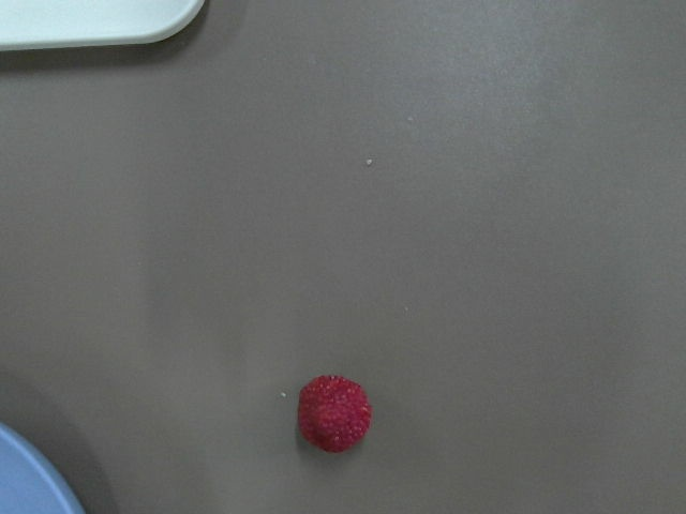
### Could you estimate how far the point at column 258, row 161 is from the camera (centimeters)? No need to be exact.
25

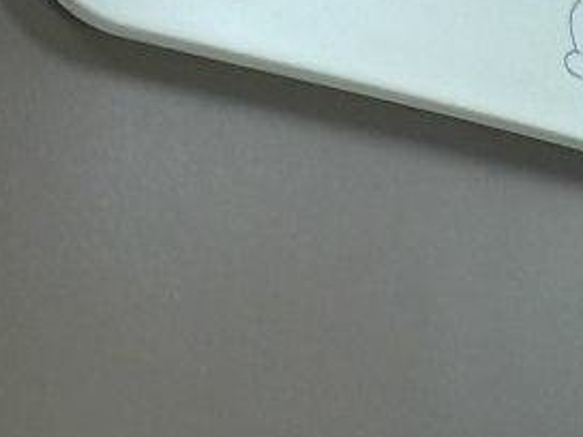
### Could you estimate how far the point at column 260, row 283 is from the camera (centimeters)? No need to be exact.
31

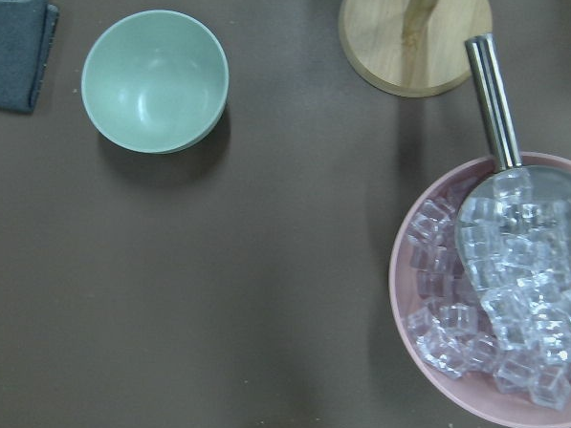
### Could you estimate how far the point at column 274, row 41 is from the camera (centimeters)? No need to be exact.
45

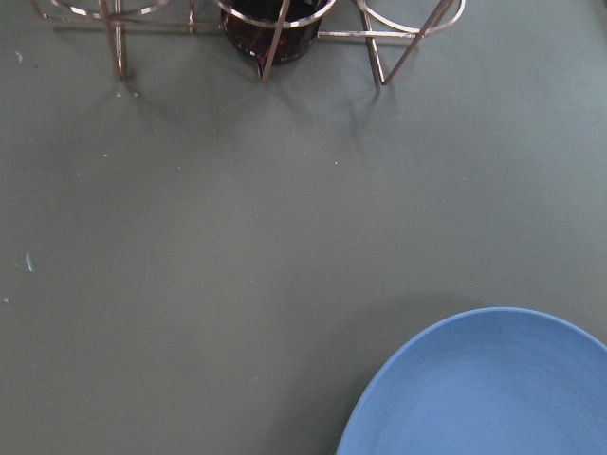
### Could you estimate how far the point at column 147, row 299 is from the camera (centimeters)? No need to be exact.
24

